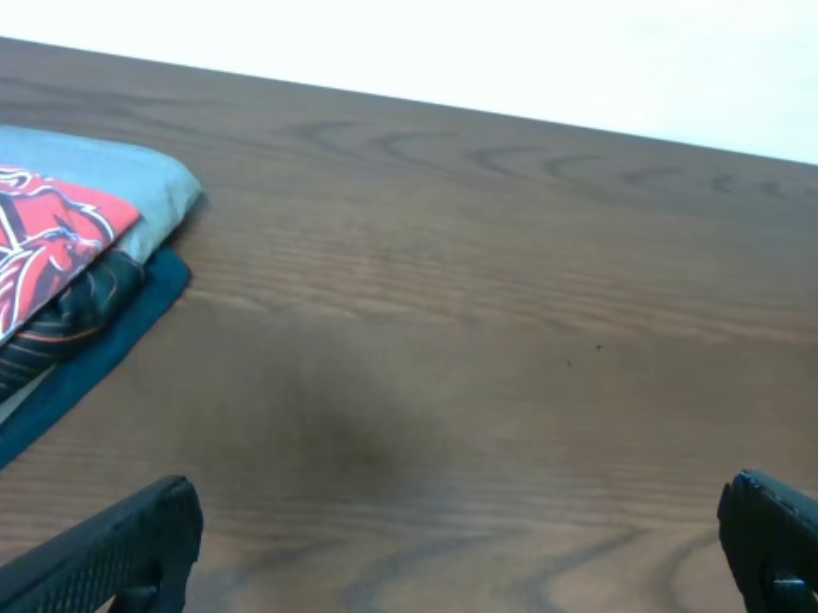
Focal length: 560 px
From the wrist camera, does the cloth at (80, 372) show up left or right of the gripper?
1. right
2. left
2
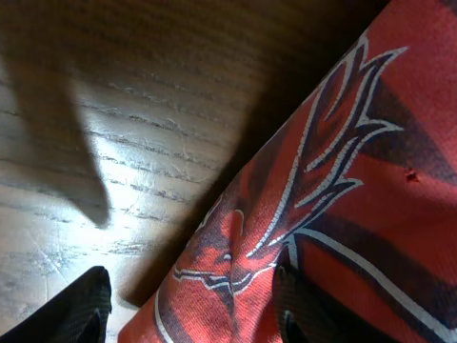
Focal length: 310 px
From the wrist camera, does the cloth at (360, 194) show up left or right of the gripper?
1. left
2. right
2
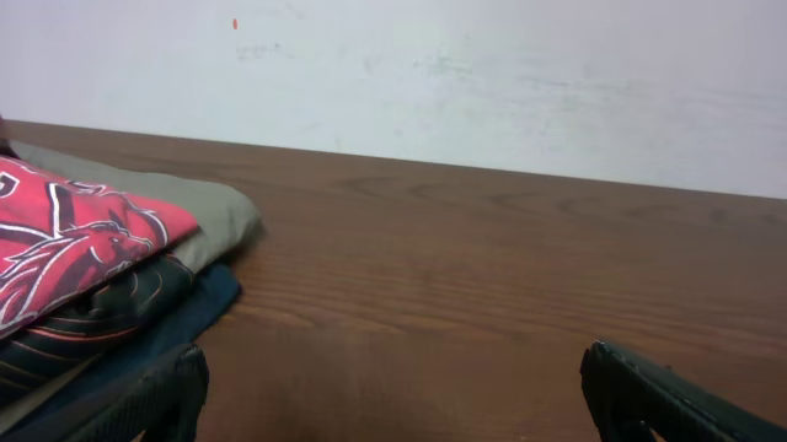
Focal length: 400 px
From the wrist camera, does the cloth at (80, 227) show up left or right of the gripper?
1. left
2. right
1
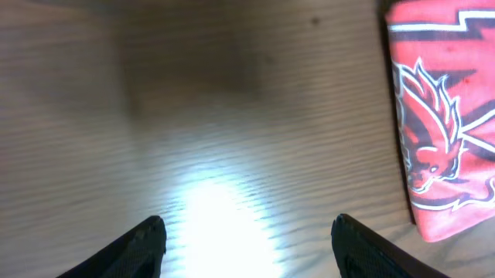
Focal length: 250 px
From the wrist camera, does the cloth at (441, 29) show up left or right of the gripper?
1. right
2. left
1
